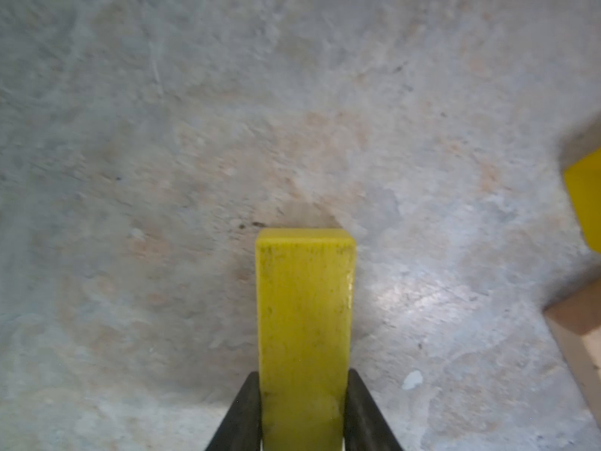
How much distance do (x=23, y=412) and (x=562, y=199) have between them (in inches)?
8.25

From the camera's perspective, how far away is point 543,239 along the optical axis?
0.261 feet

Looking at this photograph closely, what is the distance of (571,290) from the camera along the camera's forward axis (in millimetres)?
83

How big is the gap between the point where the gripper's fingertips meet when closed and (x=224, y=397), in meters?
0.03

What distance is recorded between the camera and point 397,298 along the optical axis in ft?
0.28

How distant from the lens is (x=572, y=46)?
6.9cm

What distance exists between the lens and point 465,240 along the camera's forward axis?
80mm

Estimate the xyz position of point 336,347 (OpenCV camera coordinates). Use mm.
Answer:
(11, 34, 74)

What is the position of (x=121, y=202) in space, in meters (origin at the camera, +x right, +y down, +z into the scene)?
(-0.057, -0.007, 0.082)

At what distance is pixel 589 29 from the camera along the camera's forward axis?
6.8 centimetres

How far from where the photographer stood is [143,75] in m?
0.07

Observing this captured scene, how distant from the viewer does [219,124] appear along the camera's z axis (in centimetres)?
7.6

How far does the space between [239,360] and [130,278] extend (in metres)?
0.05

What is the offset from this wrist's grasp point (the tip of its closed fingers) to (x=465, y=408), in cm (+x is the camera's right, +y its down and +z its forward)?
(6.2, 1.1, 0.0)

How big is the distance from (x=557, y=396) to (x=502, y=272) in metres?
0.06

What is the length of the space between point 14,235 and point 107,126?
0.05 metres

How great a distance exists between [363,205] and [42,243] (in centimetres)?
10.7

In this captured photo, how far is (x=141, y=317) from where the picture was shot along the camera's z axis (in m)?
0.09

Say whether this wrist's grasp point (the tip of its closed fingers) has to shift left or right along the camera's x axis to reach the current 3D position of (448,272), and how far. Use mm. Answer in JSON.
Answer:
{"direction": "right", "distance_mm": 48}

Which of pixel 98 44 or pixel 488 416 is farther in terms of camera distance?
pixel 488 416

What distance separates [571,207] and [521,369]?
5.6cm

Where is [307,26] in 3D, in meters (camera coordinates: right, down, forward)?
(0.002, -0.050, 0.070)
